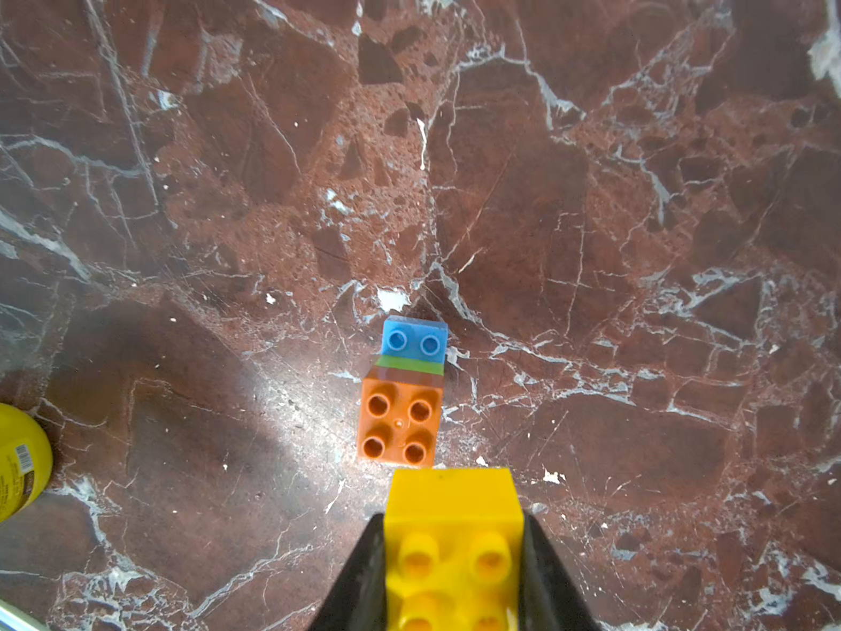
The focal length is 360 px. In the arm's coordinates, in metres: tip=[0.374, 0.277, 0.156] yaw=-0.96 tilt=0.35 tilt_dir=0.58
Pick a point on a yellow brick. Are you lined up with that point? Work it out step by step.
Yellow brick: at (453, 520)
Where the gripper would land: (453, 529)
Offset right in the picture ≈ 0.000 m
Offset up in the picture ≈ 0.011 m
Picture right, in the arm's axes = (cos(yaw), sin(yaw)) = (cos(-0.96), sin(-0.96)) = (0.574, -0.819)
Picture up, in the arm's axes = (-sin(yaw), cos(yaw)) = (0.819, 0.574)
Move = offset right × picture right + offset up × picture up = 0.000 × (0.574, -0.819) + 0.011 × (0.819, 0.574) = (0.009, 0.006) m
Goal = tip + move = (0.374, 0.277) + (0.009, 0.006) = (0.383, 0.283) m
Distance to move = √(0.009² + 0.006²) = 0.011 m
Lined up (within 0.02 m)? 0.011 < 0.02, so yes
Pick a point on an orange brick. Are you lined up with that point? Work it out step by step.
Orange brick: at (399, 415)
Where the gripper would land: (453, 529)
Offset right in the picture ≈ -0.021 m
Offset up in the picture ≈ 0.011 m
Picture right, in the arm's axes = (cos(yaw), sin(yaw)) = (cos(-0.96), sin(-0.96)) = (0.574, -0.819)
Picture up, in the arm's axes = (-sin(yaw), cos(yaw)) = (0.819, 0.574)
Move = offset right × picture right + offset up × picture up = -0.021 × (0.574, -0.819) + 0.011 × (0.819, 0.574) = (-0.003, 0.024) m
Goal = tip + move = (0.374, 0.277) + (-0.003, 0.024) = (0.371, 0.301) m
Distance to move = √((-0.003)² + 0.024²) = 0.024 m
Lined up (within 0.02 m)? 0.024 ≥ 0.02, so no
